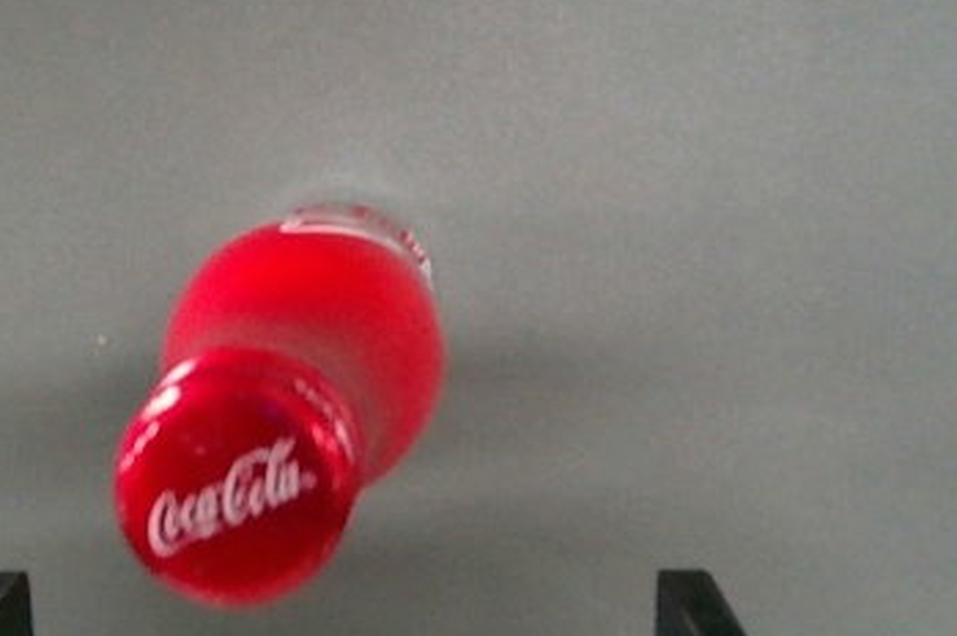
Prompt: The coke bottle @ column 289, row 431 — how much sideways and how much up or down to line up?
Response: You'd go 0.2 inches to the left and 0.9 inches up.

